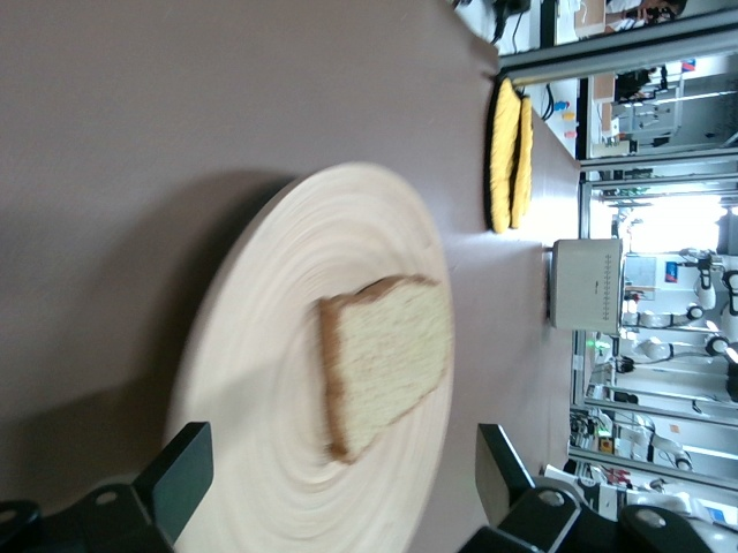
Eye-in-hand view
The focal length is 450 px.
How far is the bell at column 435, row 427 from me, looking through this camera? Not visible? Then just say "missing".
missing
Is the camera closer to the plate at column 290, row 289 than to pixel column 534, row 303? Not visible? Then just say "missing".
yes
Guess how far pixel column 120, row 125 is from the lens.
188 mm
